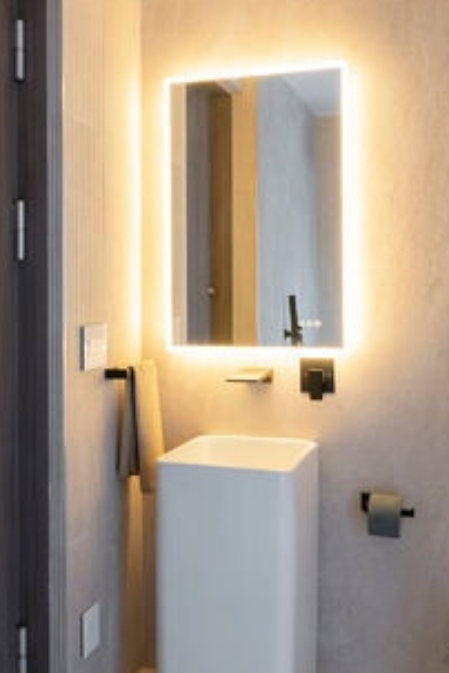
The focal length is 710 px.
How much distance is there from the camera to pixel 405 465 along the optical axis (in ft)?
6.95

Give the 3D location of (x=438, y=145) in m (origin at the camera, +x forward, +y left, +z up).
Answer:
(2.02, -0.63, 0.57)

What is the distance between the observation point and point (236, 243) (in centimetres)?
226

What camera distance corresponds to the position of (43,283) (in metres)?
1.91

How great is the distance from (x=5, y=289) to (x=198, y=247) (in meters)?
0.66

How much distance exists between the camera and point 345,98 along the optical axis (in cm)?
211

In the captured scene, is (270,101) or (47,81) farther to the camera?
(270,101)

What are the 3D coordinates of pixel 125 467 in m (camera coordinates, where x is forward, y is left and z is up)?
(2.17, 0.29, -0.38)

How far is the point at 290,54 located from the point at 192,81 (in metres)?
0.33

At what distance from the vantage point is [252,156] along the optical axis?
2229 mm

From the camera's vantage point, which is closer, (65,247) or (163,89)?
(65,247)

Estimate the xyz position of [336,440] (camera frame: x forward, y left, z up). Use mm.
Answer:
(2185, -348, -311)

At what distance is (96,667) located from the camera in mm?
2146

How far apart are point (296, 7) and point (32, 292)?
1.19 meters

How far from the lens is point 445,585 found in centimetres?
210

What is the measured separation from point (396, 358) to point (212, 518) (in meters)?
0.72

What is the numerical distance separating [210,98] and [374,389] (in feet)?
3.48

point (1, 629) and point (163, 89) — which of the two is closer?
point (1, 629)

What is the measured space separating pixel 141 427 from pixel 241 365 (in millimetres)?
369

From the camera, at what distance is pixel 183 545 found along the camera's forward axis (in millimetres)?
1918

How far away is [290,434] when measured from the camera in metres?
2.23
